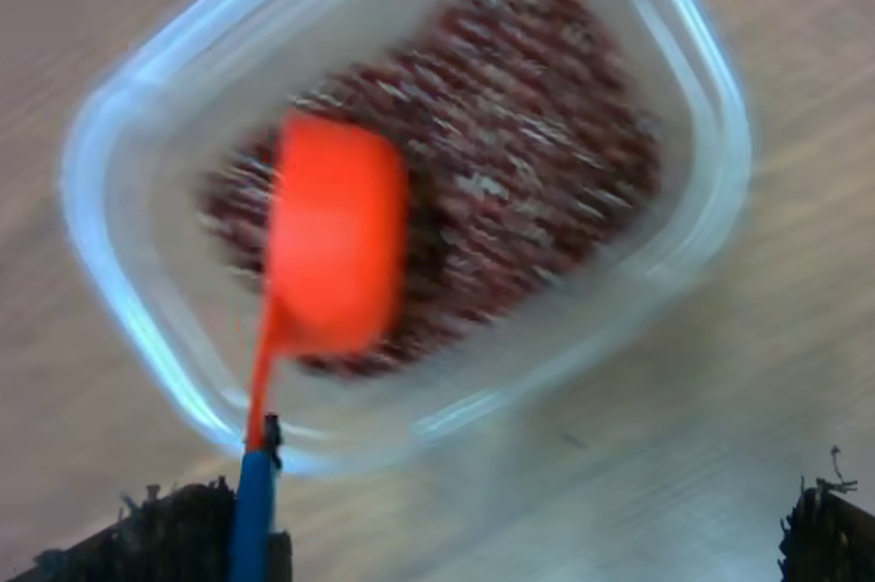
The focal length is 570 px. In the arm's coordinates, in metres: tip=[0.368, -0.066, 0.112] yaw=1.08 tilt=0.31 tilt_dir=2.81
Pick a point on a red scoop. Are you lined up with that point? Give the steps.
Red scoop: at (334, 232)
Spot straight below the gripper: (534, 363)
Gap right in the image ≈ -0.049 m
Gap up in the image ≈ 0.047 m
Image right, in the arm's axes = (cos(yaw), sin(yaw)) = (cos(1.08), sin(1.08)) = (0.471, 0.882)
Image up, in the arm's axes = (-sin(yaw), cos(yaw)) = (-0.882, 0.471)
Move = gap right × image right + gap up × image up = -0.049 × (0.471, 0.882) + 0.047 × (-0.882, 0.471) = (-0.065, -0.021) m
Target = tip + move = (0.368, -0.066) + (-0.065, -0.021) = (0.303, -0.087) m
Length of the move = √((-0.065)² + (-0.021)²) = 0.068 m
Lined up (within 0.02 m)? 0.068 ≥ 0.02, so no
